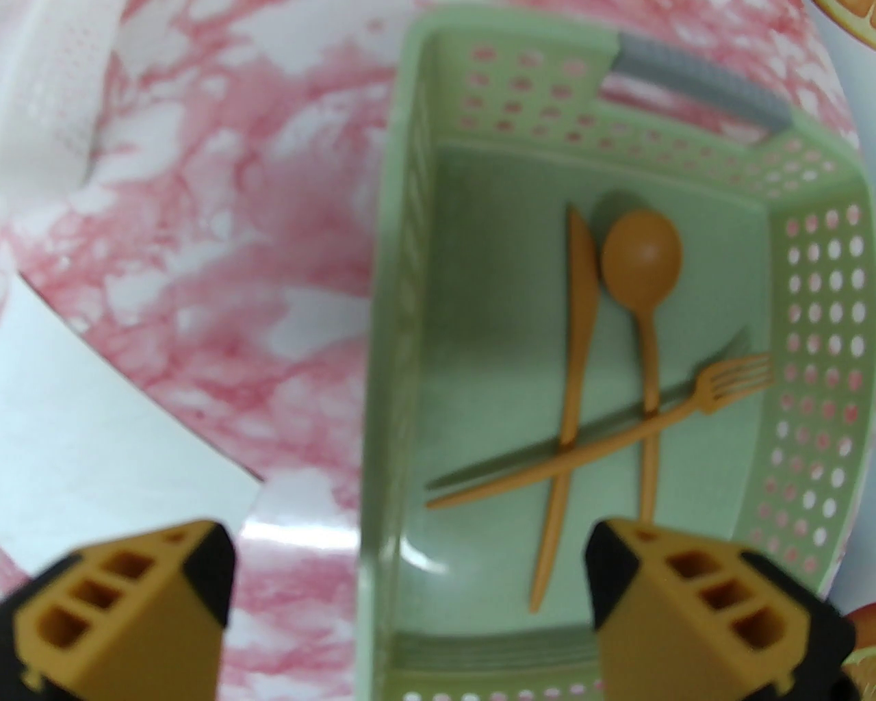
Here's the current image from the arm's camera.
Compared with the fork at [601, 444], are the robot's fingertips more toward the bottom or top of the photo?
Bottom.

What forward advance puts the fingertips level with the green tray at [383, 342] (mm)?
36 mm.

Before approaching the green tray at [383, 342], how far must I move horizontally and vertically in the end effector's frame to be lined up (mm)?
9 mm to the left, then 33 mm up.

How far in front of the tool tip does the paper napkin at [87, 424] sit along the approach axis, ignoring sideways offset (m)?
0.089 m.

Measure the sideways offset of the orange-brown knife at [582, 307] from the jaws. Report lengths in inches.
2.7 in to the right.

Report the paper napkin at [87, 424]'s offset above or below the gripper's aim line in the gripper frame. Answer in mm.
47 mm down.

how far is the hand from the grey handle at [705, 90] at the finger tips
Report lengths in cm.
16.0 cm.

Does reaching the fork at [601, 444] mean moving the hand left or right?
Right.

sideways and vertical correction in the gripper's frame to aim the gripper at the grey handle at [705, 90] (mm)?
95 mm to the right, then 105 mm up.

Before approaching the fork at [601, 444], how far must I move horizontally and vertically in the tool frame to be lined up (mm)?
79 mm to the right, then 41 mm down.

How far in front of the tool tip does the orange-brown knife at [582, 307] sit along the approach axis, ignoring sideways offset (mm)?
108 mm.

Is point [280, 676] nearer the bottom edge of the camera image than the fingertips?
Yes.

